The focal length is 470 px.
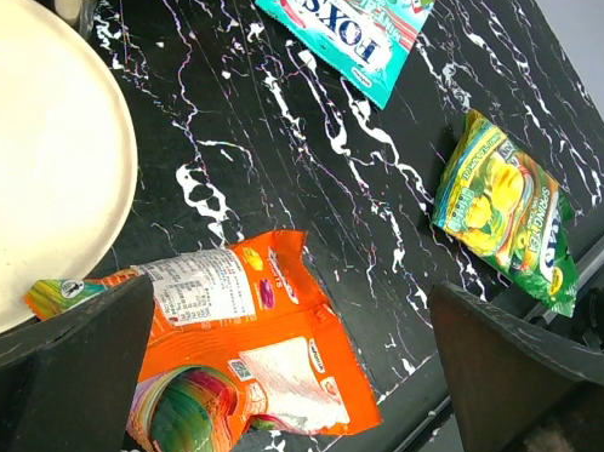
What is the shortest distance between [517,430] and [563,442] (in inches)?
0.65

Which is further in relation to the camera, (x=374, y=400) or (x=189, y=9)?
(x=189, y=9)

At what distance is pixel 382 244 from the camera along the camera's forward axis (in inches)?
14.49

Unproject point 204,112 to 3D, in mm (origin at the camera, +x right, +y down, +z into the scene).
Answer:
(-67, -78, 324)

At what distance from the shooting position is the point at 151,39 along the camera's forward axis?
321 mm

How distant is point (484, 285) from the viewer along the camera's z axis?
16.24 inches

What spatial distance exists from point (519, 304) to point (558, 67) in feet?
1.144

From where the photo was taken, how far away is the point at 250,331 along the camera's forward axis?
255 mm

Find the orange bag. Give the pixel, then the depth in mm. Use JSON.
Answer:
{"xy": [226, 348], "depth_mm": 229}

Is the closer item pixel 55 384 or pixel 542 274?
pixel 55 384

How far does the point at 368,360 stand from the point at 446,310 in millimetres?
206

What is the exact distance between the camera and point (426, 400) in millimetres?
351

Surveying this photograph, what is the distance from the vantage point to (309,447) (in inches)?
11.41

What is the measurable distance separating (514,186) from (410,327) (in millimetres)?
171

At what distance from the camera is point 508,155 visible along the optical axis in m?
0.433

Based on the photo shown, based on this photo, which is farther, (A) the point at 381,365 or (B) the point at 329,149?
(B) the point at 329,149

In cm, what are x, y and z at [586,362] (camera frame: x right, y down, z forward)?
(5.2, 2.5, 8.5)

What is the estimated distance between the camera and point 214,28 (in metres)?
0.350
